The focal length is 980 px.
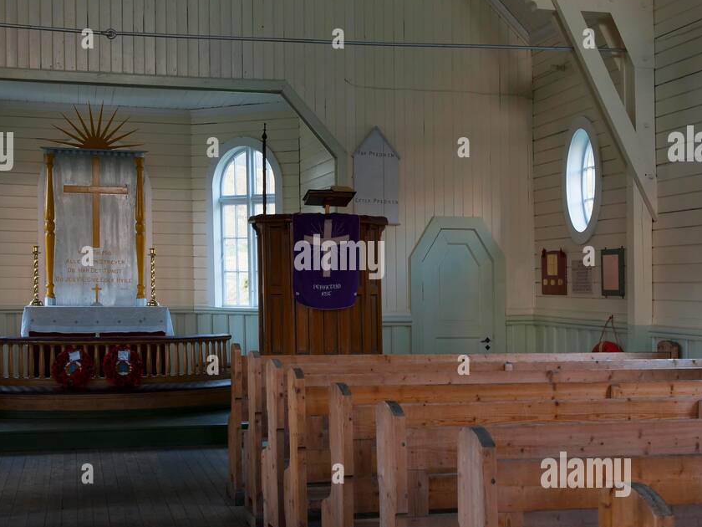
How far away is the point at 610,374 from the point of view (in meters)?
5.25

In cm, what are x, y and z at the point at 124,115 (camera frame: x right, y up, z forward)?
(-300, 197, 1303)

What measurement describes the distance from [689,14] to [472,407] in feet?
17.9

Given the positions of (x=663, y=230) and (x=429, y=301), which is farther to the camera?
(x=429, y=301)

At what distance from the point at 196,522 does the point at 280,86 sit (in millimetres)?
5448

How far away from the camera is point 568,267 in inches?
382

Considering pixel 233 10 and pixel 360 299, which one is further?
pixel 233 10

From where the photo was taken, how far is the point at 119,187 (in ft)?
41.1

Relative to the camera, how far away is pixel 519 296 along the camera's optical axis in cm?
1046

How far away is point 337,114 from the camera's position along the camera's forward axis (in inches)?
392

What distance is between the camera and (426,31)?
33.7 feet

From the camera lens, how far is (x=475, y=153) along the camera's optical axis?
34.2 ft

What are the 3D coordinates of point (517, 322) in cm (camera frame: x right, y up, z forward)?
(178, -63, 1045)

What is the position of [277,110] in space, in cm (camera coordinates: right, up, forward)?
(-94, 196, 1262)

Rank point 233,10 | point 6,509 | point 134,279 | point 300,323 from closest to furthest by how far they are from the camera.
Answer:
point 6,509, point 300,323, point 233,10, point 134,279

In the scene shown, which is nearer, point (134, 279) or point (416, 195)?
point (416, 195)

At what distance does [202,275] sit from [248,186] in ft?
4.43

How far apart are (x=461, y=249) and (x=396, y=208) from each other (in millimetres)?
865

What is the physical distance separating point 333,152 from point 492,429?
7.34 meters

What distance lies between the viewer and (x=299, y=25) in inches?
388

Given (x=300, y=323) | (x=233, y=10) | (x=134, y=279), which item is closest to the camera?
(x=300, y=323)

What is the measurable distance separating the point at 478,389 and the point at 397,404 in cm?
104

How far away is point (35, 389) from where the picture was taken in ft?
27.7
